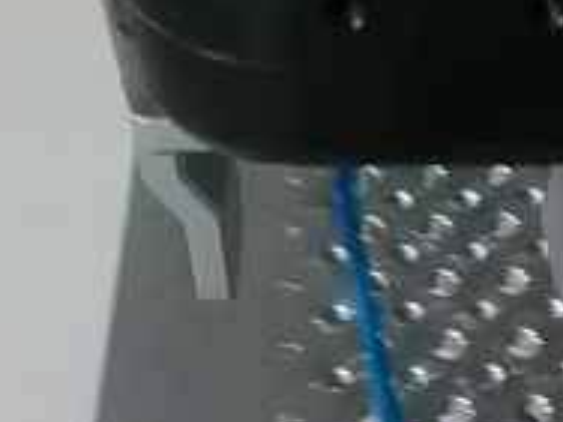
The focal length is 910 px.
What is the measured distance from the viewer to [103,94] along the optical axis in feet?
1.050

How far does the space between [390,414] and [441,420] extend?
14 millimetres

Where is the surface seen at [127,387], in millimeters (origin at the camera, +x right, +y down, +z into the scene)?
(-40, 46, 239)

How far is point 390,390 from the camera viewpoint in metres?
0.231

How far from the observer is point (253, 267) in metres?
0.260

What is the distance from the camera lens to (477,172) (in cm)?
27.7

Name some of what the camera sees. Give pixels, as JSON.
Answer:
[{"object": "cable", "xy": [366, 339]}]

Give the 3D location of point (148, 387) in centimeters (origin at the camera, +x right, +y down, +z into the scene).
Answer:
(-3.5, 4.6, 23.8)

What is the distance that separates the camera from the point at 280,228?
10.53 inches

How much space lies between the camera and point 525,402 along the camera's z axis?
23.0 centimetres

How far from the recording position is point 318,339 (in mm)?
244

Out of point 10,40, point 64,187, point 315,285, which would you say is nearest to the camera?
point 315,285

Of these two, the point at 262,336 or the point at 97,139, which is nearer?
the point at 262,336

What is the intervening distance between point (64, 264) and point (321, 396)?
8.8 cm

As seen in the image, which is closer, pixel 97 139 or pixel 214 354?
pixel 214 354

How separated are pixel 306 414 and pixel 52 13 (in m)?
0.199

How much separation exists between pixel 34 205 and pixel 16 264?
0.90 inches

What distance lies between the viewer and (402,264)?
25.7cm
